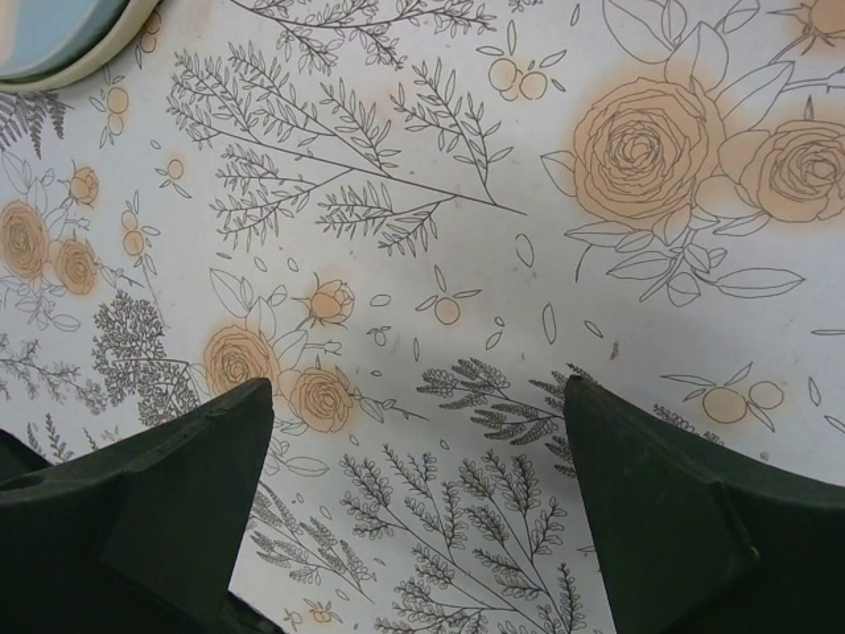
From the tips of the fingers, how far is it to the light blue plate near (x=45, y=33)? It measures 20.8 centimeters.
